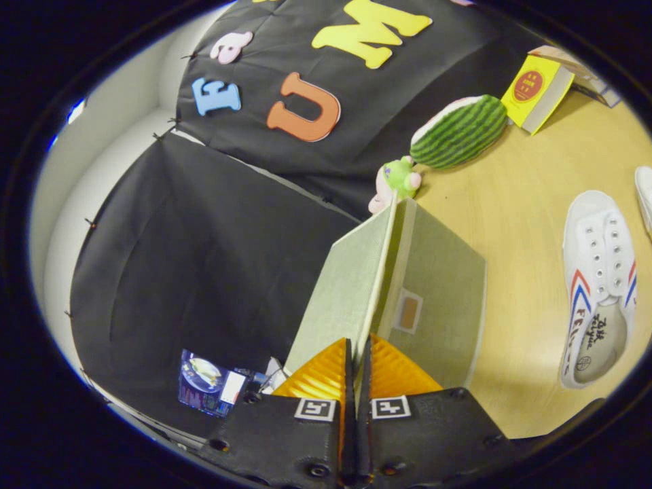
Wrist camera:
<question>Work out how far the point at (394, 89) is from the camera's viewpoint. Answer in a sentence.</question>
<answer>The point at (394, 89) appears at a camera distance of 491mm.</answer>
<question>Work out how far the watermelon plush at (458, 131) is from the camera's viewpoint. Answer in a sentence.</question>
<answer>The watermelon plush at (458, 131) appears at a camera distance of 340mm.</answer>
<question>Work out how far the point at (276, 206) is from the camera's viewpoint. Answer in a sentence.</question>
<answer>The point at (276, 206) appears at a camera distance of 995mm.</answer>
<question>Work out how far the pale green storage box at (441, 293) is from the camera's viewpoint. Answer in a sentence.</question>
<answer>The pale green storage box at (441, 293) appears at a camera distance of 189mm.</answer>
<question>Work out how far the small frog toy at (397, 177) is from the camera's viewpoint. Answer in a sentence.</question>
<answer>The small frog toy at (397, 177) appears at a camera distance of 543mm.</answer>
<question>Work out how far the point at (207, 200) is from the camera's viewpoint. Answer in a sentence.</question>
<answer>The point at (207, 200) appears at a camera distance of 911mm.</answer>
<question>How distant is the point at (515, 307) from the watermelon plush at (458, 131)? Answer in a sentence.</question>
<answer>The point at (515, 307) lies at a distance from the watermelon plush at (458, 131) of about 407mm.</answer>
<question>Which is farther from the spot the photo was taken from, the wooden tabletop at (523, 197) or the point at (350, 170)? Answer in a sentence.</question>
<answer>Ranking the wooden tabletop at (523, 197) and the point at (350, 170) by depth, the farther comes out as the point at (350, 170).</answer>
